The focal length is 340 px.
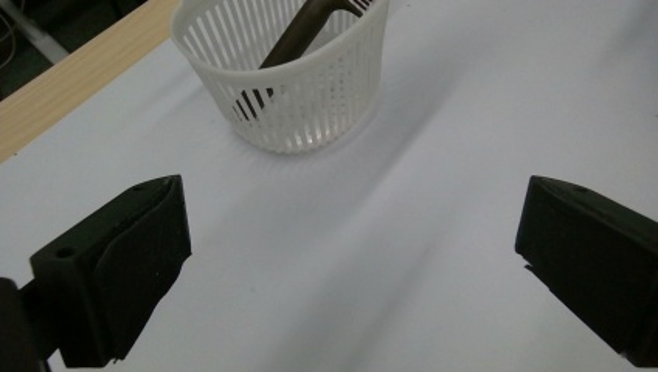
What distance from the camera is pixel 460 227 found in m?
0.214

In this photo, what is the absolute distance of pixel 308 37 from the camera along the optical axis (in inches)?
8.60

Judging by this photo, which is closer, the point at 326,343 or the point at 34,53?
the point at 326,343

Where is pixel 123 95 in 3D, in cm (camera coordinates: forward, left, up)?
(29.0, 17.7, 7.8)

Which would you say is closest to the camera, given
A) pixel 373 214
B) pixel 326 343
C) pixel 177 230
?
pixel 177 230

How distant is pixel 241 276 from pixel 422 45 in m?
0.239

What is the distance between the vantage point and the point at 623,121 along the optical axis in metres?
0.243

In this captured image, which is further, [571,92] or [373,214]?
[571,92]

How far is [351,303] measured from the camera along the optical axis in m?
0.196

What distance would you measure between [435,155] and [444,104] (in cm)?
4.9

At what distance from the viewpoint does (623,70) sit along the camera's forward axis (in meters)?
0.265

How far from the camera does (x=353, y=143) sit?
0.248 m

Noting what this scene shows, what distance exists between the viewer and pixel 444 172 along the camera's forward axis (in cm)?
23.2

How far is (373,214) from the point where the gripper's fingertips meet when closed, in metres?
0.111

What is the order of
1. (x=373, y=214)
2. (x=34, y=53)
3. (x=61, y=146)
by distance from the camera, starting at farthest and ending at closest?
(x=34, y=53)
(x=61, y=146)
(x=373, y=214)

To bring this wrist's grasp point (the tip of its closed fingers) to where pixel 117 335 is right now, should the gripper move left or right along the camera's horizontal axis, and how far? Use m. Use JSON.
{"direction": "left", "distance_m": 0.051}

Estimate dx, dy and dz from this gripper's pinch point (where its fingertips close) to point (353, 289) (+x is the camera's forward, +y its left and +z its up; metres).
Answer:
(0.088, -0.004, -0.055)

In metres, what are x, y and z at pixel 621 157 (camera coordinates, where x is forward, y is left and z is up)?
(0.230, -0.203, 0.019)

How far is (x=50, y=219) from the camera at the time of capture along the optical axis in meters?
0.237

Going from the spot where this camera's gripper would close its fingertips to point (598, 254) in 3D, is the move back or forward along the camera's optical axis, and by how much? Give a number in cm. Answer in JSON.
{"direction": "back", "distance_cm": 4.4}

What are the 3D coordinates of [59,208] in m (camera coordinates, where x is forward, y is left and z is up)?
(0.241, 0.194, -0.017)

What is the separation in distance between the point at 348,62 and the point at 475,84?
5.21 inches

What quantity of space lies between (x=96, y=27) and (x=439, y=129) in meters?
1.587

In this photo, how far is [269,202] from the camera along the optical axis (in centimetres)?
23.0

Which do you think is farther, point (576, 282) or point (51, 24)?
point (51, 24)

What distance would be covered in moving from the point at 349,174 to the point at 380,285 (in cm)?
7.9

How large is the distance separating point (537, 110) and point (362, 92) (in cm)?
13.7
